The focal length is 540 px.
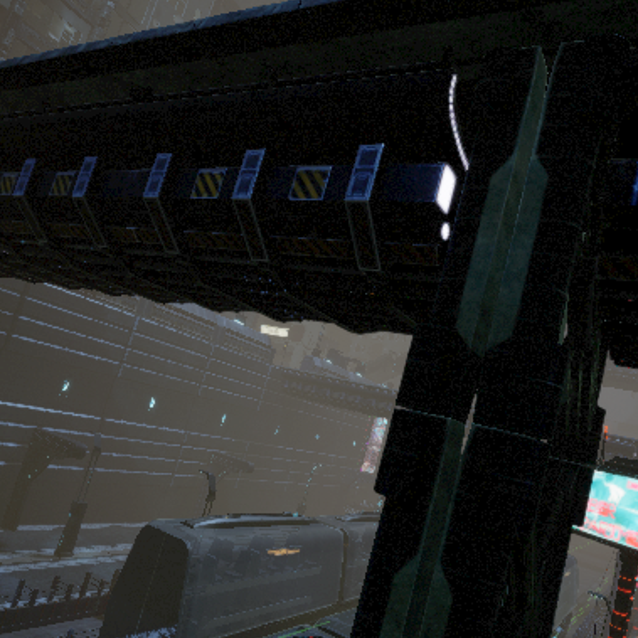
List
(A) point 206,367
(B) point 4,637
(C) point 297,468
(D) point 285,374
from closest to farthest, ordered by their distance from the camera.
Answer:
(B) point 4,637 → (A) point 206,367 → (D) point 285,374 → (C) point 297,468

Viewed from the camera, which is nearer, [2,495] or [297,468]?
[2,495]

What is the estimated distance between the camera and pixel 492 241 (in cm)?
389

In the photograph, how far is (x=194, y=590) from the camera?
15.3 meters

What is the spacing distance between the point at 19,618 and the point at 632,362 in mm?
20237

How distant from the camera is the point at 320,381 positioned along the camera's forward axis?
40783 mm

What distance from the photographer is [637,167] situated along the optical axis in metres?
3.50

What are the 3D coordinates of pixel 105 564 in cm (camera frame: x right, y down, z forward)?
(-960, 1143, 2561)

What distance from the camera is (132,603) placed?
14990 mm

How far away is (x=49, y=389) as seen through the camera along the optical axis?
29.5 metres

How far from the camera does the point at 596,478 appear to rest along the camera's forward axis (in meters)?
10.4

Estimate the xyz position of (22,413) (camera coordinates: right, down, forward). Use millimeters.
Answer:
(-14124, 4788, 28381)

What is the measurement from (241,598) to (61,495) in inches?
633

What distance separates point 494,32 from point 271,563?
19.2 meters

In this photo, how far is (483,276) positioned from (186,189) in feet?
11.9

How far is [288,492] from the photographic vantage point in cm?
4582

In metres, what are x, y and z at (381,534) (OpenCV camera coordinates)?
(0.46, 1.55, 3.71)

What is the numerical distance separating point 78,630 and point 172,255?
17.7 m

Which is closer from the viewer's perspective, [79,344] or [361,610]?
[361,610]

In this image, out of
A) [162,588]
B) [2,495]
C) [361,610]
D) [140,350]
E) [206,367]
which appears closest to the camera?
[361,610]

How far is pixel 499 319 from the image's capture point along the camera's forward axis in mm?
3678

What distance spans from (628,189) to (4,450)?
3055 centimetres

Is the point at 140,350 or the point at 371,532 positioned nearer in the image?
the point at 371,532
